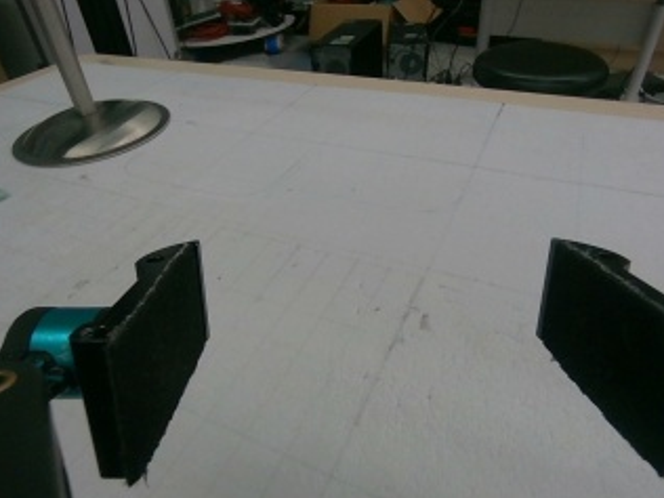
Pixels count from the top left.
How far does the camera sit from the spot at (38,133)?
44.0 cm.
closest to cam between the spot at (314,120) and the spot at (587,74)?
The spot at (314,120).
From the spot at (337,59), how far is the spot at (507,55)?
78.7 cm.
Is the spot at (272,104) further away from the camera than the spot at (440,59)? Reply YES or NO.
NO.
